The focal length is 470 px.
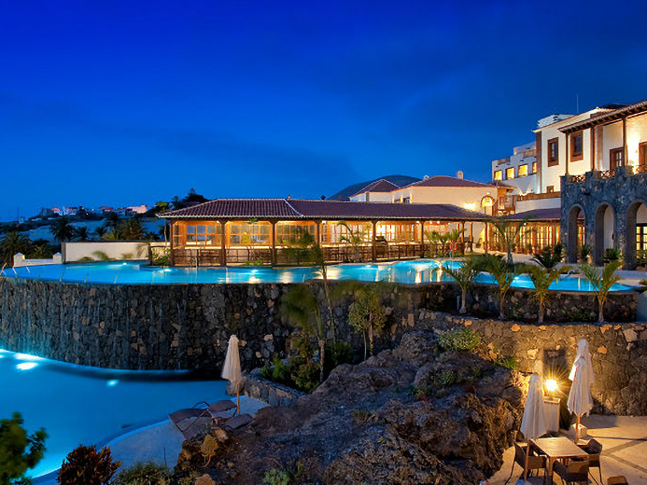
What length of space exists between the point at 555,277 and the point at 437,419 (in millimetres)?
5057

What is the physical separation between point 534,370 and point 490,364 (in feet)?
3.89

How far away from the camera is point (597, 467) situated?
750cm

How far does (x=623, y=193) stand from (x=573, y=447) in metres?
15.3

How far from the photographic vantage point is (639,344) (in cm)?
1054

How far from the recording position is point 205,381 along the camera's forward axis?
47.8 feet

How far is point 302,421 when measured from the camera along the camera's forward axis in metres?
8.80

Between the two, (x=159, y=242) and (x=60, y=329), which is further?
(x=159, y=242)

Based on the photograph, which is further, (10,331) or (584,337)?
(10,331)

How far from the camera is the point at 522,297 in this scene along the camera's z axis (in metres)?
11.5

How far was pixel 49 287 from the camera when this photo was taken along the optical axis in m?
17.3

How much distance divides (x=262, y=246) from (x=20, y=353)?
40.2ft

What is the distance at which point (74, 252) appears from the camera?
2699cm

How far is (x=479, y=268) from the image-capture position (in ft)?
39.4

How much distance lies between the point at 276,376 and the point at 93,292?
8020 mm

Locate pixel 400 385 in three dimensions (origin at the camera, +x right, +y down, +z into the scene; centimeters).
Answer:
(160, 297, 976)

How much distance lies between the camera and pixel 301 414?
9.08m

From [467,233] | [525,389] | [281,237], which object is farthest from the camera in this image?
[467,233]

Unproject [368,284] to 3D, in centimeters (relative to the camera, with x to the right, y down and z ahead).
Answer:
(129, 120, 1356)

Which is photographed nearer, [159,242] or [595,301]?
[595,301]

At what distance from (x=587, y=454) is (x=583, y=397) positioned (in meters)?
1.73

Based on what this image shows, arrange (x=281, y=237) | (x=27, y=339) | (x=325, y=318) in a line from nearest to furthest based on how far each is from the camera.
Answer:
(x=325, y=318) < (x=27, y=339) < (x=281, y=237)

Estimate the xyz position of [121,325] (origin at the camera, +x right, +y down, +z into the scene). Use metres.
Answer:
(-6.80, 2.79, 15.87)
